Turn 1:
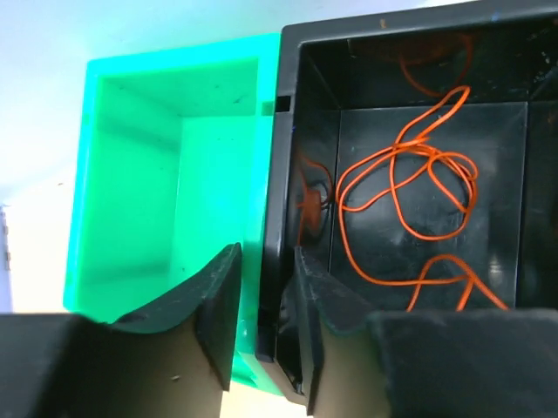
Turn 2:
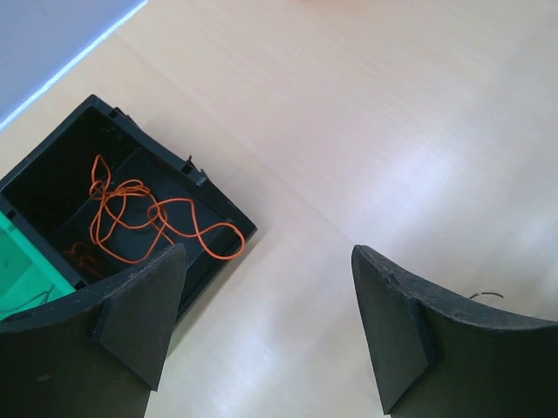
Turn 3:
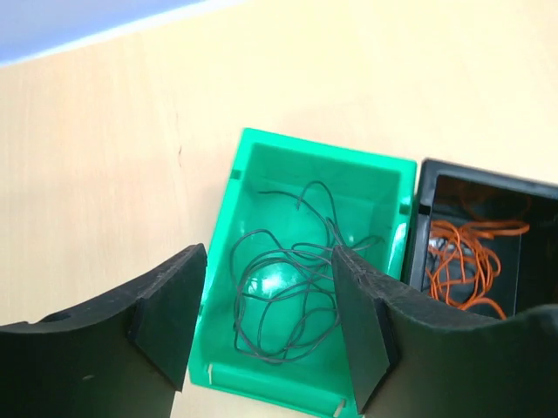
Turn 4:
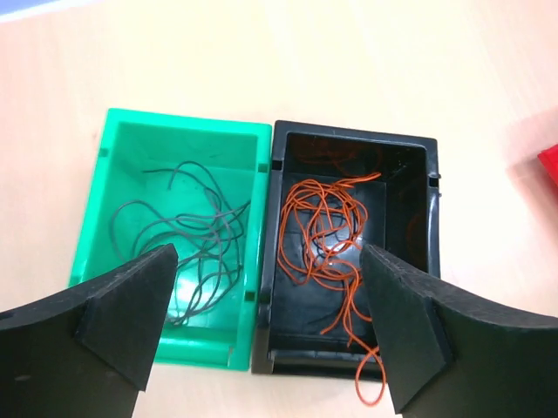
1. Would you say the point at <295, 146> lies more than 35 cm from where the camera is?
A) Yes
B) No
B
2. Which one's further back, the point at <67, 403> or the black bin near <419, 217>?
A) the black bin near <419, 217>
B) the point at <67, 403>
A
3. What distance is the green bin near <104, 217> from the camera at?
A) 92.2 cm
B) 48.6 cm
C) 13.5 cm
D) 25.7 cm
D
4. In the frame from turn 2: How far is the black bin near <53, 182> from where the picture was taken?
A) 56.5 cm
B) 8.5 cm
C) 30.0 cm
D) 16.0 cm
C
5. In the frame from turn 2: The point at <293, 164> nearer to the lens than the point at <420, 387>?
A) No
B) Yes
A
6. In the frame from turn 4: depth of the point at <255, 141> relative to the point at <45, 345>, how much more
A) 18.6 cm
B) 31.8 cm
A
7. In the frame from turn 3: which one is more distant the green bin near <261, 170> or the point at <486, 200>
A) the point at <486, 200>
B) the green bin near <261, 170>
B
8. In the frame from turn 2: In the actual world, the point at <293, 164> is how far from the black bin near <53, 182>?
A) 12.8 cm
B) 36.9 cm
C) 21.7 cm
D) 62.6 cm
C
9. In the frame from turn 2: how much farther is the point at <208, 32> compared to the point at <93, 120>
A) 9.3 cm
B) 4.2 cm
A
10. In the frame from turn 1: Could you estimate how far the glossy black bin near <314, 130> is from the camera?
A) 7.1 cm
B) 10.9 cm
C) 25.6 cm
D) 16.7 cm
D
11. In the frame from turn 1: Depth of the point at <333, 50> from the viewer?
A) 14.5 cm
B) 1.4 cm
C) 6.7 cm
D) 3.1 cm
A
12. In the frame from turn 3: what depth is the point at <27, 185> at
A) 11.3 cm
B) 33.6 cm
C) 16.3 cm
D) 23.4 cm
B
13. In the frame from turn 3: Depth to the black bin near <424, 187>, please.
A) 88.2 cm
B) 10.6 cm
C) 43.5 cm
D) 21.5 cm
D
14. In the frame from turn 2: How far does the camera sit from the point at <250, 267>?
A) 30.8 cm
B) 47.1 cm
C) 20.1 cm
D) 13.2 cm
A
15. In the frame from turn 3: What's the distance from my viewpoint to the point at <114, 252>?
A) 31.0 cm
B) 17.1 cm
A
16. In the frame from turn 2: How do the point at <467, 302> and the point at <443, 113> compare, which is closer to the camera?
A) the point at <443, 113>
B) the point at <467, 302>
B
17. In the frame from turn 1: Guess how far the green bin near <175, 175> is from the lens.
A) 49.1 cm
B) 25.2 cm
B
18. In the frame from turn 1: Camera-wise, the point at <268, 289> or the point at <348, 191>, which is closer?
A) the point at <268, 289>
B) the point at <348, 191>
A
